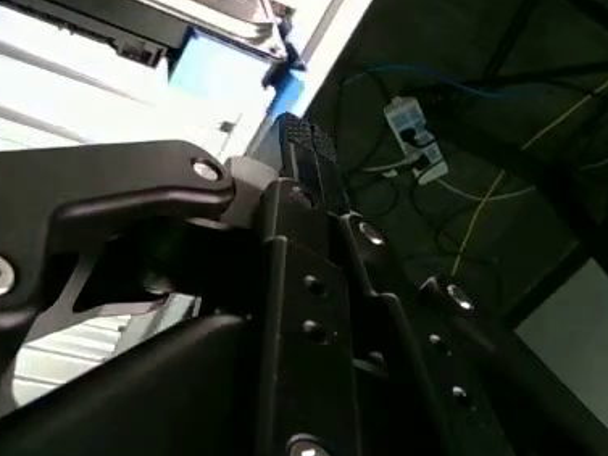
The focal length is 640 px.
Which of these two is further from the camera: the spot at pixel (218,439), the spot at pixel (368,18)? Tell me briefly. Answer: The farther one is the spot at pixel (368,18).
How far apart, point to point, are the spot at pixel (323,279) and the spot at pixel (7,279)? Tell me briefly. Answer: Close to 4.5cm.
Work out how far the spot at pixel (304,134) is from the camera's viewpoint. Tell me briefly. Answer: It's 16.2cm away.
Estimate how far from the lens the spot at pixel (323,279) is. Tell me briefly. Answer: 9.7cm or so.
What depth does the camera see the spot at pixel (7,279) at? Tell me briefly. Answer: The depth is 7.1cm.
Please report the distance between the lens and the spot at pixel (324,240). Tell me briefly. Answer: About 11.8cm from the camera.
